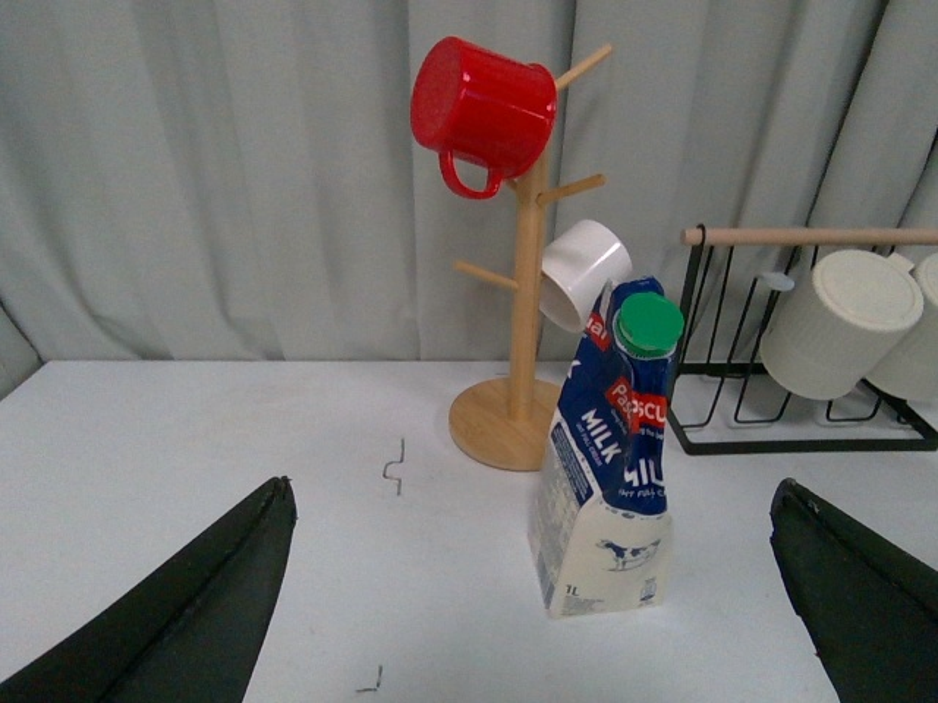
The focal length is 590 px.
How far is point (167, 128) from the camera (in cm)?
46.2
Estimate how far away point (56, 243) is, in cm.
52.8
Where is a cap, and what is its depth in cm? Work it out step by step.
Pixel: (650, 321)
Opposite edges: (618, 311), (677, 340)
Size in pixels = sqrt((677 - 618)^2 + (340 - 311)^2) = 66 px
Physical size: about 3.1 cm
Distance = focal length * physical size / size in pixels = 590 * 3.1 / 66 = 27.7 cm
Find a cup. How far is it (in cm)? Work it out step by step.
Pixel: (484, 109)
Opposite edges: (454, 191), (500, 54)
Size in pixels = sqrt((500 - 454)^2 + (191 - 54)^2) = 145 px
Physical size: about 8.5 cm
Distance = focal length * physical size / size in pixels = 590 * 8.5 / 145 = 34.6 cm
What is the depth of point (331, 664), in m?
0.339
